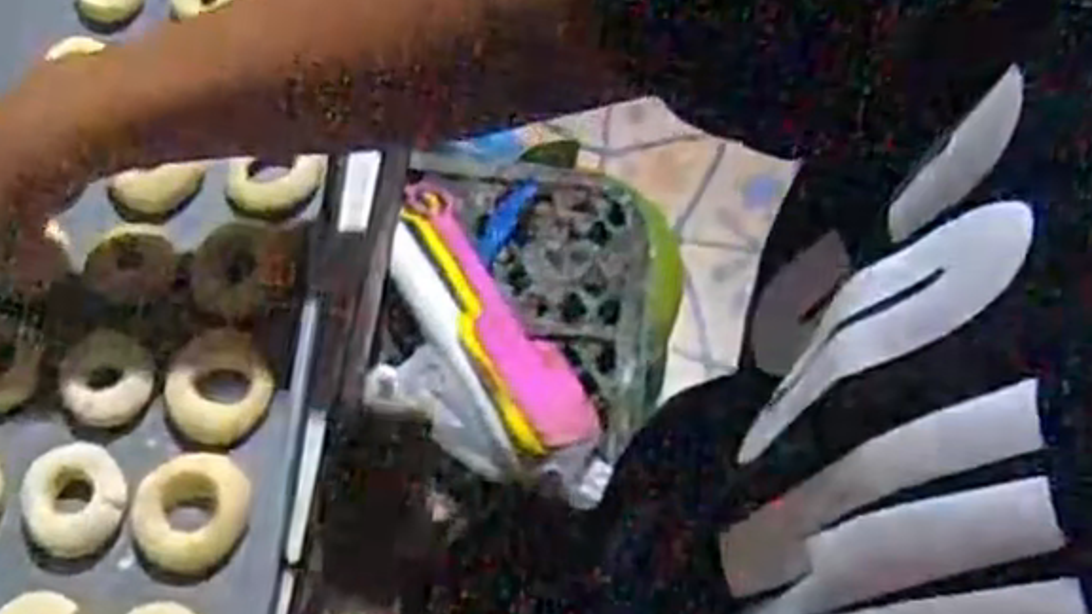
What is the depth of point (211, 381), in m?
0.56
